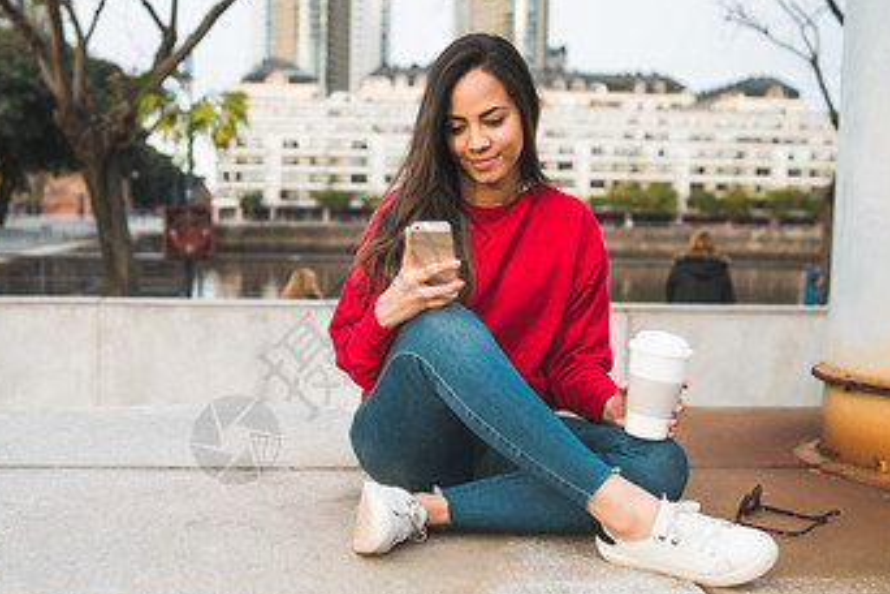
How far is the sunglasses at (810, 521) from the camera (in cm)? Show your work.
Edges: (742, 496), (828, 523)
Actual size ≈ 20.9 cm
Size in pixels = √((828 - 742)² + (523 - 496)²) = 90 px
Focal length ≈ 950 px
Distance from the camera = focal length × actual size / size in pixels = 950 × 20.9 / 90 = 220.6 cm
